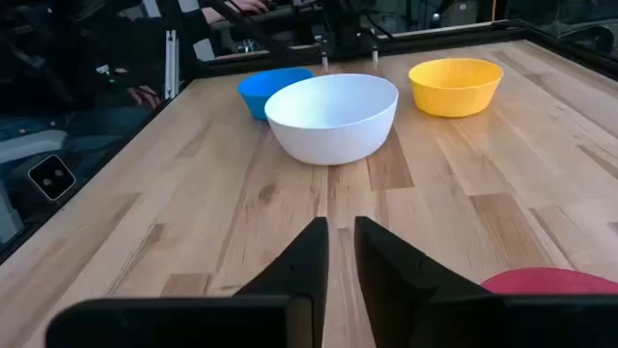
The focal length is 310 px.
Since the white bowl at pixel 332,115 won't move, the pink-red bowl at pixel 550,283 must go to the left in the image to meet it.
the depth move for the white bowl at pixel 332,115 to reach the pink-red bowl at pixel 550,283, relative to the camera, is closer
